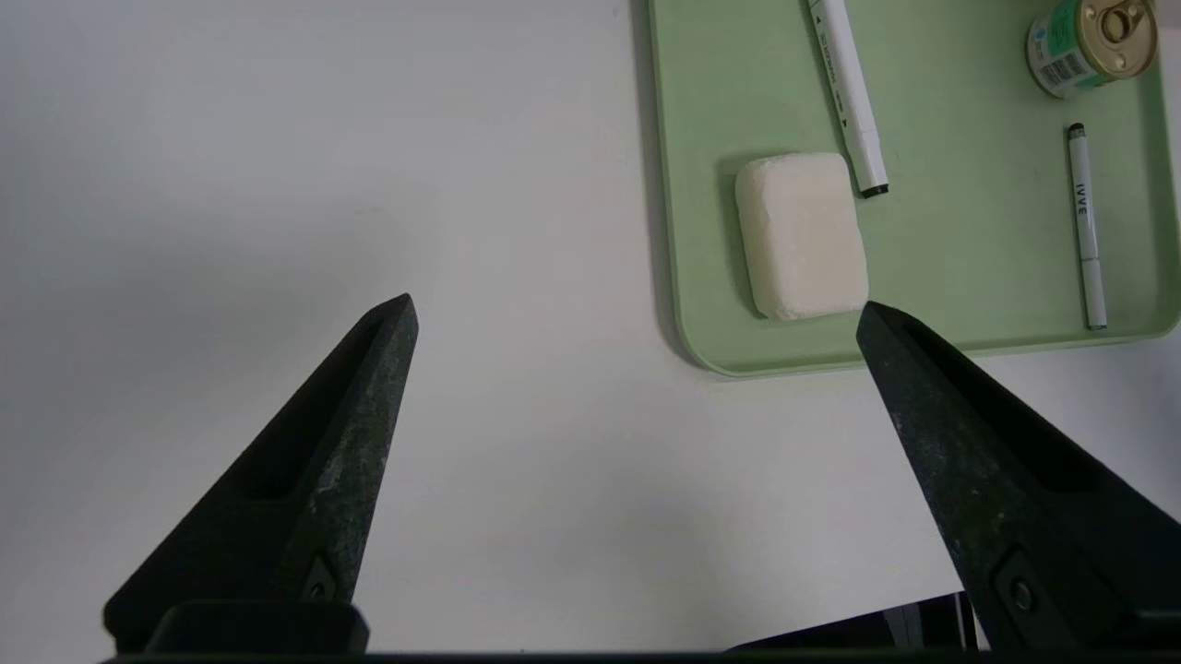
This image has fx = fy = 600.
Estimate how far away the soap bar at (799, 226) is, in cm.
30.9
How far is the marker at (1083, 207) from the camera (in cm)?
40.3
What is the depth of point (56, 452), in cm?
23.8
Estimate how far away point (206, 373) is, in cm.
25.4
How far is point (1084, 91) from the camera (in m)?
0.387
